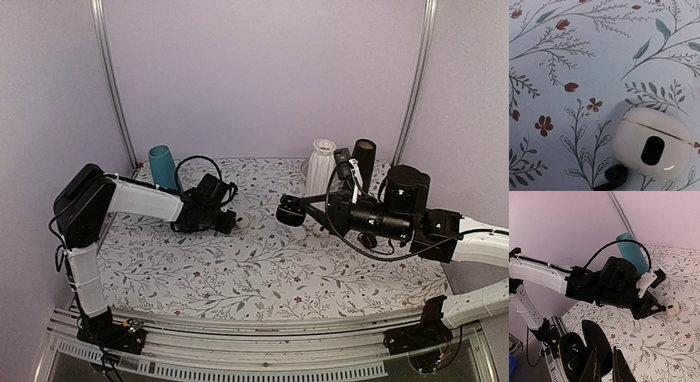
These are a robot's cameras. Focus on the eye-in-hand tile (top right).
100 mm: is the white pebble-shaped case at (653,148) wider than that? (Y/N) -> N
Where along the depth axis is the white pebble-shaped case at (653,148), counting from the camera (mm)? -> 114
